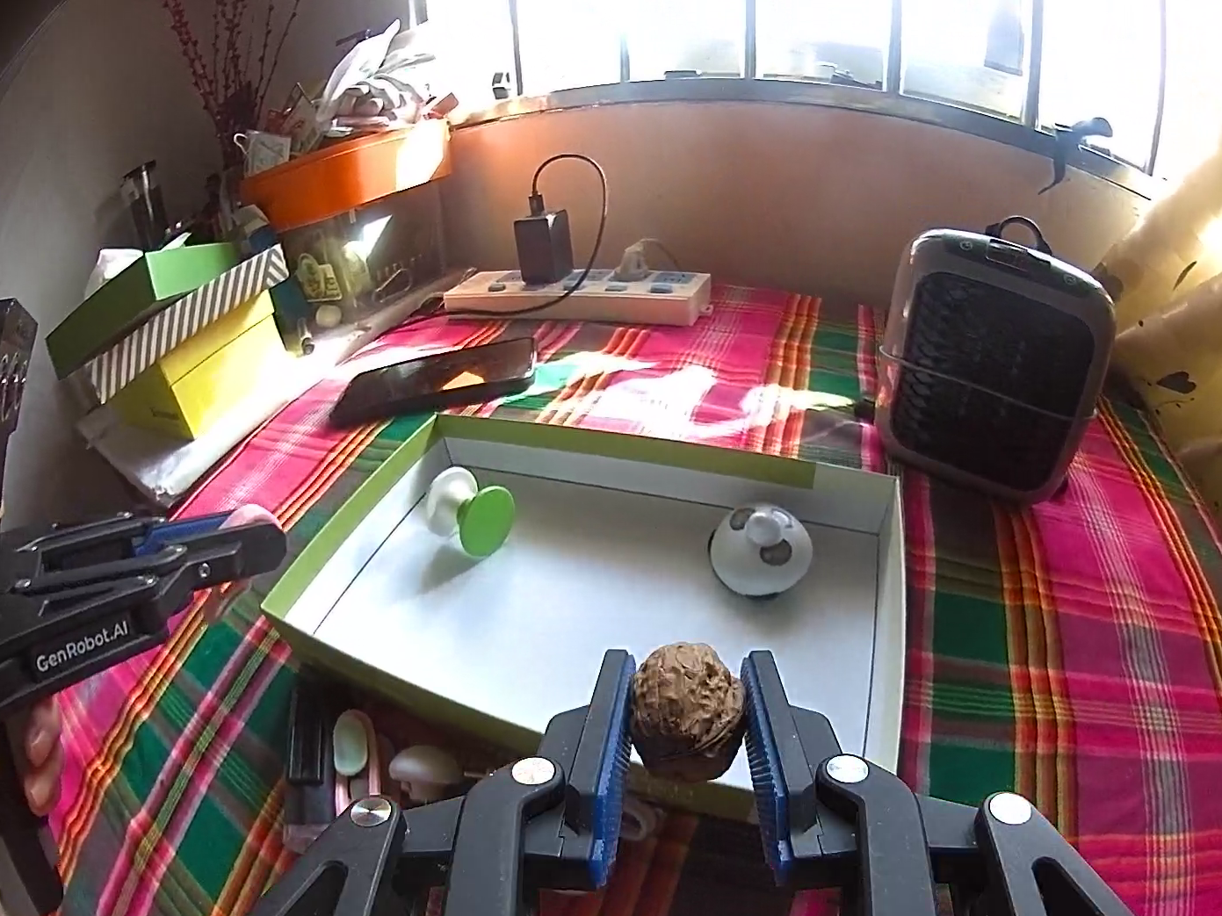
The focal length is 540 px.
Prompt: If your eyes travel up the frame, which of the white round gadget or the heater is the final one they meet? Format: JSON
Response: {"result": "the heater"}

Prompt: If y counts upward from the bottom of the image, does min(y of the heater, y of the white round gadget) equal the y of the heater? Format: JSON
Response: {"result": "no"}

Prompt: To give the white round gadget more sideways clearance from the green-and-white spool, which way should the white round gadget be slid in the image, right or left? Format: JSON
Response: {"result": "right"}

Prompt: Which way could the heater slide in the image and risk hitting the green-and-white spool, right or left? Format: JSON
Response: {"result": "left"}

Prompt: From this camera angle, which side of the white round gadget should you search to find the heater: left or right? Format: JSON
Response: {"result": "right"}

